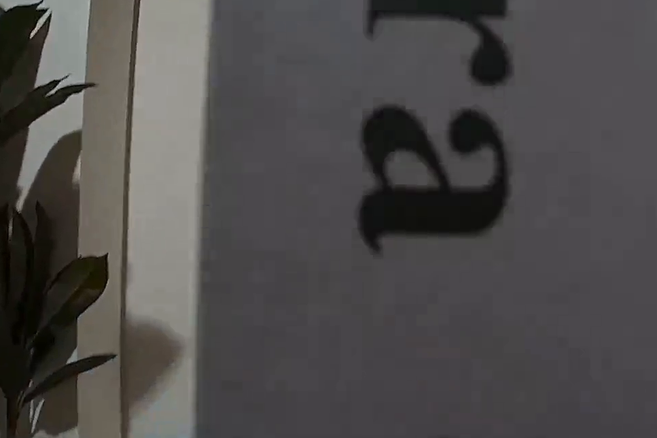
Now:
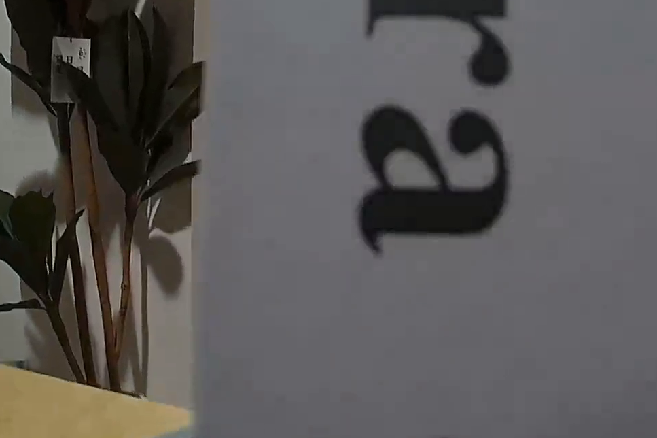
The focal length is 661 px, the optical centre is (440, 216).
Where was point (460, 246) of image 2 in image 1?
moved
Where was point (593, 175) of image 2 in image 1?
moved
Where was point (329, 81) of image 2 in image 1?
moved
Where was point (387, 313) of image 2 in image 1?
moved
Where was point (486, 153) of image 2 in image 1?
moved
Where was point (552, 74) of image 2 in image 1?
moved
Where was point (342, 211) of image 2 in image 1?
moved
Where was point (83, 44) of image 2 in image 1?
out of view
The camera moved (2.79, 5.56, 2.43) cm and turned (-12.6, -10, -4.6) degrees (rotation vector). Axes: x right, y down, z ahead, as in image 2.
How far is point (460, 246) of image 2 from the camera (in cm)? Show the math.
In image 1: it moved, so can't triangulate
Depth ≈ 6.1 cm
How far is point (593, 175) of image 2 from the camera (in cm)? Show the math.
In image 1: it moved, so can't triangulate
Depth ≈ 6.1 cm
